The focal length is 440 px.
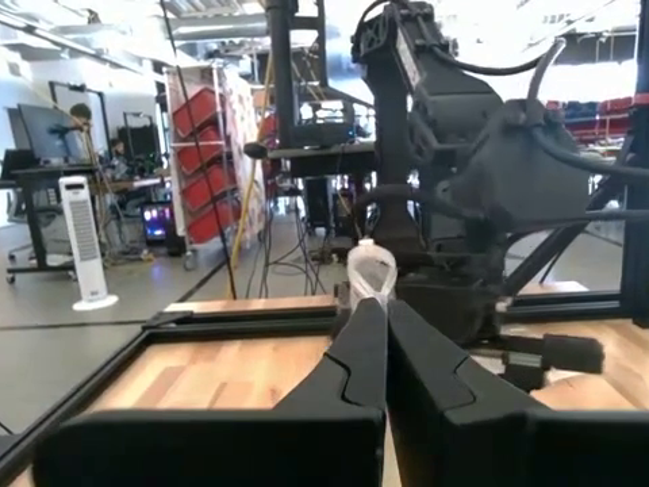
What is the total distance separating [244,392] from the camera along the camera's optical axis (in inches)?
19.95

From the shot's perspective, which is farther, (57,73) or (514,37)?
(57,73)

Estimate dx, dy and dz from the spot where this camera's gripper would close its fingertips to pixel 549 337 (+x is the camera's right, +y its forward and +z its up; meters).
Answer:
(0.126, 0.158, -0.039)

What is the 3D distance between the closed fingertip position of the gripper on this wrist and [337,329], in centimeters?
53.1

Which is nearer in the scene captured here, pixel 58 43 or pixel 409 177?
pixel 409 177

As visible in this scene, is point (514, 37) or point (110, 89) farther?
point (110, 89)

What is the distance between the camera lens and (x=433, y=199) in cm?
33.2

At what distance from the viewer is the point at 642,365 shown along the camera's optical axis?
0.49 m

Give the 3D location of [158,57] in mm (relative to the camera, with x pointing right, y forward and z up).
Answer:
(-1844, 4969, 2076)

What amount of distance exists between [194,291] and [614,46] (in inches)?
172.21

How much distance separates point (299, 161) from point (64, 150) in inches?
133.88

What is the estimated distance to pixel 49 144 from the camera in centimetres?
359.9

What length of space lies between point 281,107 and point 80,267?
104.31 inches

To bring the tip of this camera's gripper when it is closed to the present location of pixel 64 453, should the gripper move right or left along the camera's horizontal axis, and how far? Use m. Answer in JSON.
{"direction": "left", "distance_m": 0.035}

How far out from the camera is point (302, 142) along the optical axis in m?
1.05

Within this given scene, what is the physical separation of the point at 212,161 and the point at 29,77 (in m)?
2.69

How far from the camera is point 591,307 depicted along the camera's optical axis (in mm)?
626

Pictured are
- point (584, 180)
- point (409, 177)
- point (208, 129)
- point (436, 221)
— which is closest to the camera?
point (584, 180)

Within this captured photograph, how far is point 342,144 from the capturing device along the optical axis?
1.04 meters

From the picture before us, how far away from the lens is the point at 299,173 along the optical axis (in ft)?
3.56

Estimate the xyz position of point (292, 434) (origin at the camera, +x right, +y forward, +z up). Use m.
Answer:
(-0.002, 0.034, -0.015)

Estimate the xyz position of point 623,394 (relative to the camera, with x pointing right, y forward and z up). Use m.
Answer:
(0.312, 0.436, -0.157)

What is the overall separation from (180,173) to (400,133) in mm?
3577

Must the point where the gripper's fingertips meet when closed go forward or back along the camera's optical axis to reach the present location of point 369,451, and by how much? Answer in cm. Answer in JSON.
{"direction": "back", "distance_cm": 7.5}

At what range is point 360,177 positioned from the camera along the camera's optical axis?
106.7 cm

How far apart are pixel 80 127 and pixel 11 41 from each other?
202.4 centimetres

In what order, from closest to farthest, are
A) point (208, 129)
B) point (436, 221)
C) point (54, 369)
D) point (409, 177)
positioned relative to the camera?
point (436, 221)
point (409, 177)
point (54, 369)
point (208, 129)
